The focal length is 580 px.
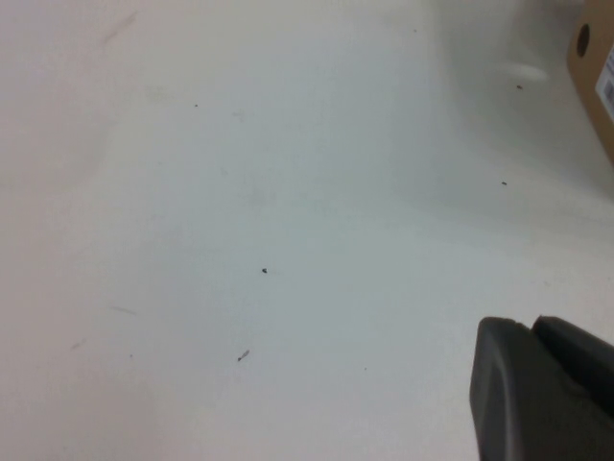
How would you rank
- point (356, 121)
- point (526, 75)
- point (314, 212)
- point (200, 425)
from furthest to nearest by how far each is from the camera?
1. point (526, 75)
2. point (356, 121)
3. point (314, 212)
4. point (200, 425)

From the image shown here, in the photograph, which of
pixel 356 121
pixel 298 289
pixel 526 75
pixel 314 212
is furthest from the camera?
pixel 526 75

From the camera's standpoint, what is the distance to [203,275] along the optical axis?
0.926ft

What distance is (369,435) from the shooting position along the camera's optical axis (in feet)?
0.754

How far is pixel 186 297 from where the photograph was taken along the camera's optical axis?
271 mm

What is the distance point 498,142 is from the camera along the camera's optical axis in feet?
1.293

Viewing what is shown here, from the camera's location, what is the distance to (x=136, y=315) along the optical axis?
0.261m

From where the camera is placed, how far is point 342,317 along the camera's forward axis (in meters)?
0.271

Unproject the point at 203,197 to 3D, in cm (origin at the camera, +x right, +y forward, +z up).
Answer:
(-5.6, 32.4, 2.6)

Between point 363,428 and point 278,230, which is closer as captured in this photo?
point 363,428

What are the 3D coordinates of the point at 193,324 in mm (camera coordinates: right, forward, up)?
(-49, 260, -36)

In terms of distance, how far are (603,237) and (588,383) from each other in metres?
0.277

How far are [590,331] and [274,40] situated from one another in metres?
0.325

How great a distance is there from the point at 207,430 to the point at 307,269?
9.7 centimetres

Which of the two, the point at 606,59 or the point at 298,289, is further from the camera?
the point at 606,59

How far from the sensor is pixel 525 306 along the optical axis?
28.7 cm

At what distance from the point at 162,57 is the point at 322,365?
0.288m

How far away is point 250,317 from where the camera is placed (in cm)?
26.6

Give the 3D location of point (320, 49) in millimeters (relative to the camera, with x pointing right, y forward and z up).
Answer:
(14, 471, 156)

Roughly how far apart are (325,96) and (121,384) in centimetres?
25.9

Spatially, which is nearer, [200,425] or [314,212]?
[200,425]

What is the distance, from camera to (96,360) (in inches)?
9.54

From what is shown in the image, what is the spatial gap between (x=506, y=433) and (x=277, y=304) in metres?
0.201
